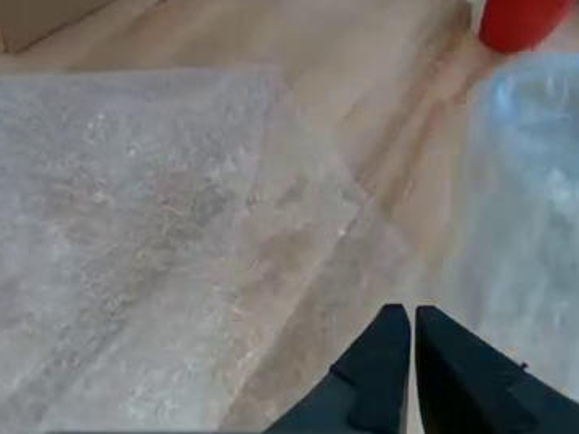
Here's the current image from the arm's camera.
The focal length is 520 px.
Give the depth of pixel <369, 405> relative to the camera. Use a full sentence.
Pixel <369, 405> sits 2.4 inches from the camera.
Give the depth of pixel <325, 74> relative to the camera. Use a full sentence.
Pixel <325, 74> sits 15.3 inches from the camera.
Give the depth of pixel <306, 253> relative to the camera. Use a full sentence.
Pixel <306, 253> sits 11.9 inches from the camera.
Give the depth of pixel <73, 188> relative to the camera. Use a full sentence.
Pixel <73, 188> sits 12.6 inches from the camera.
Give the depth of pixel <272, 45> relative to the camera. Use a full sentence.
Pixel <272, 45> sits 15.9 inches from the camera.
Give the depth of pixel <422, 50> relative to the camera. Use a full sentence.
Pixel <422, 50> sits 16.3 inches from the camera.
